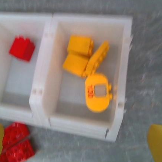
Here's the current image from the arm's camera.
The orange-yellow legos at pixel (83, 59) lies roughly 6.8 inches from the fingertips.
